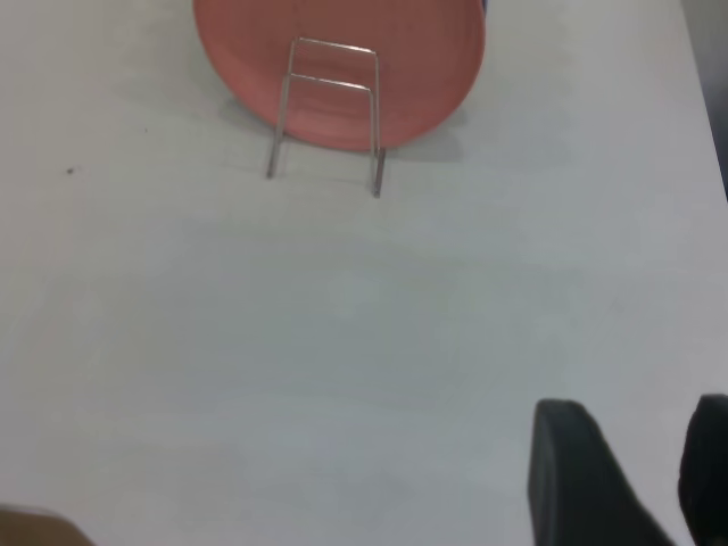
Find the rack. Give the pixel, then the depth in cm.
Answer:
[331,81], 52.8 cm

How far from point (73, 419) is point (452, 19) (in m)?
0.365

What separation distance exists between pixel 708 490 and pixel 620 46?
24.28 inches

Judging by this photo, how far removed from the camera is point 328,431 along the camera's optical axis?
1.444 ft

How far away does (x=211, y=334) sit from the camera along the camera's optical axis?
1.536ft

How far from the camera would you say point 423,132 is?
53.1cm

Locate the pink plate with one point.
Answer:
[341,57]

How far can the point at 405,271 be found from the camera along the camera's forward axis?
19.94 inches

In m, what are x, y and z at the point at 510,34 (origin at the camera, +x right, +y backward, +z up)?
(0.141, -0.648, 0.227)

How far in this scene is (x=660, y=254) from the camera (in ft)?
1.744

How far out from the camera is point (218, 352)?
462 mm

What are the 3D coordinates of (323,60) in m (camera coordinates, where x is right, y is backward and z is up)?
(-0.026, -0.525, 0.165)

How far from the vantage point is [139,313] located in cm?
47.2

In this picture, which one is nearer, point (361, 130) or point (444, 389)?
point (444, 389)

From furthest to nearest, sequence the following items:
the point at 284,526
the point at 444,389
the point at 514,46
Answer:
1. the point at 514,46
2. the point at 444,389
3. the point at 284,526

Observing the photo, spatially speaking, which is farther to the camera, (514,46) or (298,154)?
(514,46)

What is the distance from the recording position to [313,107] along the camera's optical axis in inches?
21.46

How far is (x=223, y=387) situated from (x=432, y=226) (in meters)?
0.198

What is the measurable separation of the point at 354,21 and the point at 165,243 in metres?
0.212
